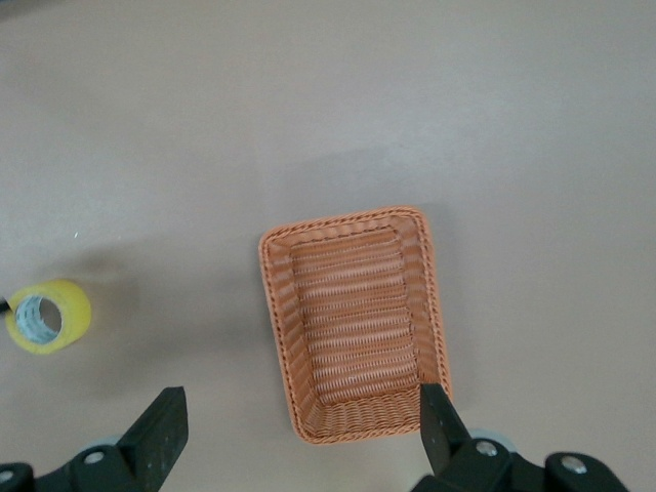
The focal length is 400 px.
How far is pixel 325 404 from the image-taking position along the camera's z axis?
0.652 meters

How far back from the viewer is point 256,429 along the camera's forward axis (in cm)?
66.8

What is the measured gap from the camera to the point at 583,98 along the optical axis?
575mm

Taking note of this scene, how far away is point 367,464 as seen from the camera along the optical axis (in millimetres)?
662

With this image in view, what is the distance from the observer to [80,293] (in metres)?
0.637

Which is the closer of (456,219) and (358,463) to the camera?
(456,219)

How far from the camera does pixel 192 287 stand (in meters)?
0.639

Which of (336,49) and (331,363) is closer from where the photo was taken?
(336,49)

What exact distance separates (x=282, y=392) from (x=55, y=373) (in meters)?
0.391

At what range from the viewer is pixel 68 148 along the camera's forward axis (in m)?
0.616

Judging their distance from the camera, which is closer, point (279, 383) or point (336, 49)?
point (336, 49)

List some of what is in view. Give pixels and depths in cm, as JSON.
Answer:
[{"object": "tape", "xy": [47, 317], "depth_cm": 64.7}, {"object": "basket", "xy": [353, 319], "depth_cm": 63.0}]

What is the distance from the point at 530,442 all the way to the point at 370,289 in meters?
0.374

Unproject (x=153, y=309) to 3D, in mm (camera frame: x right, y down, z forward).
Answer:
(-290, 101, 647)

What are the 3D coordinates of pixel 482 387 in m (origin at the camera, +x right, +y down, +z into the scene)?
(0.247, 0.229, 0.642)

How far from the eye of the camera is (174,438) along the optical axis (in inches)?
5.43

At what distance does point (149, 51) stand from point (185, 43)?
57mm

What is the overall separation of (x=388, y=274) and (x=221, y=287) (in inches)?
10.50
